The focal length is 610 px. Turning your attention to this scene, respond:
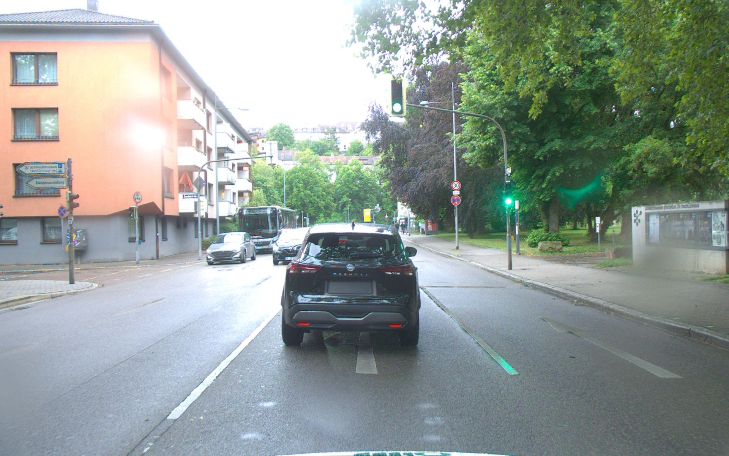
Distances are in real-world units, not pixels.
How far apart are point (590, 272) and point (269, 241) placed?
24.7m

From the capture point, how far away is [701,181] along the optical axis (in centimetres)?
3688

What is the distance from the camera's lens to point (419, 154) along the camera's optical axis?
48.6 meters

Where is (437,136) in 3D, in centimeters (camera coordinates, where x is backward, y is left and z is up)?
(-5055, -557, 693)

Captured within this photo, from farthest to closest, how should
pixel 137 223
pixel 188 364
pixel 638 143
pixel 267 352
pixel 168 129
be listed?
pixel 168 129
pixel 137 223
pixel 638 143
pixel 267 352
pixel 188 364

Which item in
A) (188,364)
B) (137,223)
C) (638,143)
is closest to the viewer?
(188,364)

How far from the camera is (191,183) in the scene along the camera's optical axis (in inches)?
1517

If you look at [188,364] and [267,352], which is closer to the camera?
[188,364]

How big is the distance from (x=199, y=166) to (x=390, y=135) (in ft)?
85.0

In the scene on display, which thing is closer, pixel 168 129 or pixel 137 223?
pixel 137 223

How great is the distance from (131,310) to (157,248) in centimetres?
2286

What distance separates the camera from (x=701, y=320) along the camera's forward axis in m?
9.59

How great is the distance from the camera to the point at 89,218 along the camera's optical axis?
32.5 metres

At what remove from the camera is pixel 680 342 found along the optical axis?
28.4 ft

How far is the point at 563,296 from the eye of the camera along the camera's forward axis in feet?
49.3

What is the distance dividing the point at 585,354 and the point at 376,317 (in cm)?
270

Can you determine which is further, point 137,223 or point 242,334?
point 137,223

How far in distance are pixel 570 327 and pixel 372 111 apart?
177ft

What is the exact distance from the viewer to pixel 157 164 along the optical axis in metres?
33.2

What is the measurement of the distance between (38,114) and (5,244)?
6767mm

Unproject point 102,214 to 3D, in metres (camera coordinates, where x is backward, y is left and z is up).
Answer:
(-32.37, 14.14, 0.52)

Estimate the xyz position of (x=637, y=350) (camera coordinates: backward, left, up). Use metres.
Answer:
(-8.04, -3.50, -1.57)

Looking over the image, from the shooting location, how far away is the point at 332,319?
7390 mm
